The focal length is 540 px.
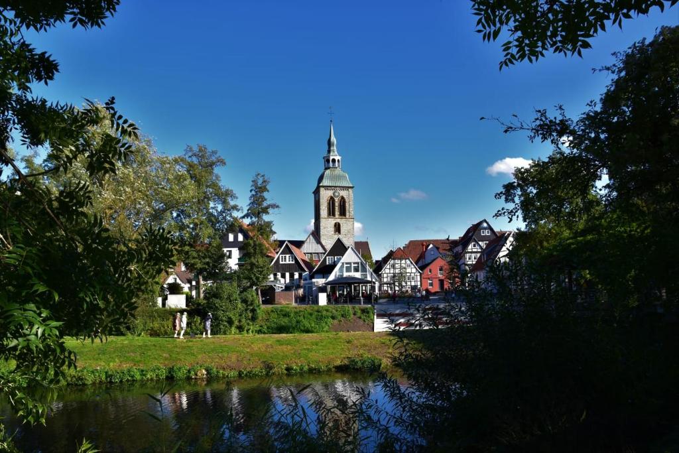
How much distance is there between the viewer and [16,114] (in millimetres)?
5184

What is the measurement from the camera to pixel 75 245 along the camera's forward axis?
182 inches

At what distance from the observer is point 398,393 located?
8.10 m

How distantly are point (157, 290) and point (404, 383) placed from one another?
16587 millimetres

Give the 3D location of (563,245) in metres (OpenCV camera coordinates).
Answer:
(7.18, 0.62, 17.42)

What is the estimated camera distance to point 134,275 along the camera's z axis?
17.0 feet

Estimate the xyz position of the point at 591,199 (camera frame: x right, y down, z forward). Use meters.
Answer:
(5.11, -0.55, 11.02)

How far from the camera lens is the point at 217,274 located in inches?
1655

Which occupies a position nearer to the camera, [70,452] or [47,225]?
[47,225]

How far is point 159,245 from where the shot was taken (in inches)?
207

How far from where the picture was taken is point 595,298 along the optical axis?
8.16 metres

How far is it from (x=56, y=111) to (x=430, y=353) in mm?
5825

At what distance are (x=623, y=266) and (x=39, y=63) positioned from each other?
30.8 ft

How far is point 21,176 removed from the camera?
479cm

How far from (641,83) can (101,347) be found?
25477 mm

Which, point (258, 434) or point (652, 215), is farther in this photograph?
point (652, 215)

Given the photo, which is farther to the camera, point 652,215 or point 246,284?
point 246,284

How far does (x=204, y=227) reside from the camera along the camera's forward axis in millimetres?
39438

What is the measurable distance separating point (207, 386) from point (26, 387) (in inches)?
732

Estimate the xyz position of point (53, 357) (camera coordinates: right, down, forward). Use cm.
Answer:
(-228, 105, 432)

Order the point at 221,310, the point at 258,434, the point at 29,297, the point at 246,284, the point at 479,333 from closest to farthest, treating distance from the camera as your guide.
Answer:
the point at 29,297 → the point at 258,434 → the point at 479,333 → the point at 221,310 → the point at 246,284

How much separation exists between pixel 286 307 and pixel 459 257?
3016cm

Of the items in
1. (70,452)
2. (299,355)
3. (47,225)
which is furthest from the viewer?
(299,355)
